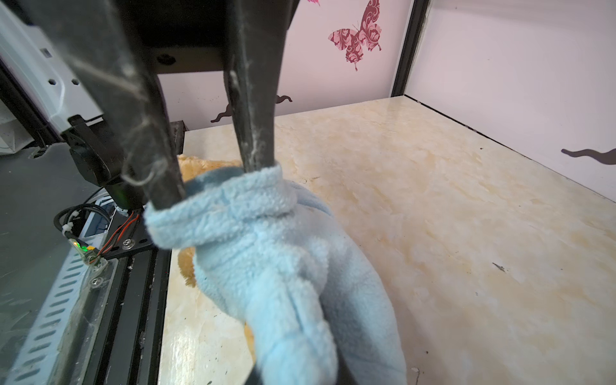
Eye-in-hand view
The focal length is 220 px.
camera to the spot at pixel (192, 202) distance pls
7 cm
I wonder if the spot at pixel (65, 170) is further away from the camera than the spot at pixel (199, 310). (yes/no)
yes
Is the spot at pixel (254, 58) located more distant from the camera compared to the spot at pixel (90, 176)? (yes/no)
no
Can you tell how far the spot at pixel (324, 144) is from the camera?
51 cm
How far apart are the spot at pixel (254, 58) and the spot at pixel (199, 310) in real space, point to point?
27 cm
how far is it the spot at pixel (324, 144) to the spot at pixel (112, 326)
45 cm
